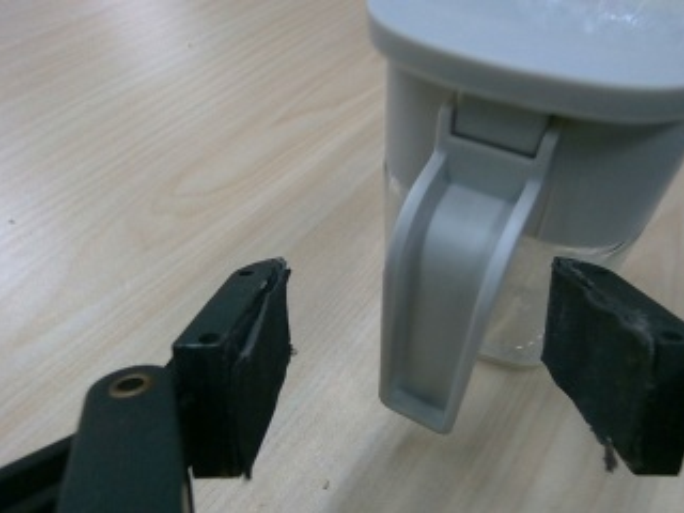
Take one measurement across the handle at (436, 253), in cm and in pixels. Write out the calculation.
Real span ≈ 2.2 cm
Opposite edges: (393, 237), (501, 277)
Span in pixels = √((501 - 393)² + (277 - 237)²) = 115 px
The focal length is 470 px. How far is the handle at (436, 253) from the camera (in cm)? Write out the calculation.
Distance from the camera = focal length × real span / span in pixels = 470 × 2.2 / 115 = 9.0 cm
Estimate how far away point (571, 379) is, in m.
0.09
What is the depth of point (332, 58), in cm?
30.8
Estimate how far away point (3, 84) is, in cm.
29.2
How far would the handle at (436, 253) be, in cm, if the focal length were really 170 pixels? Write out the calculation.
Distance from the camera = focal length × real span / span in pixels = 170 × 2.2 / 115 = 3.3 cm
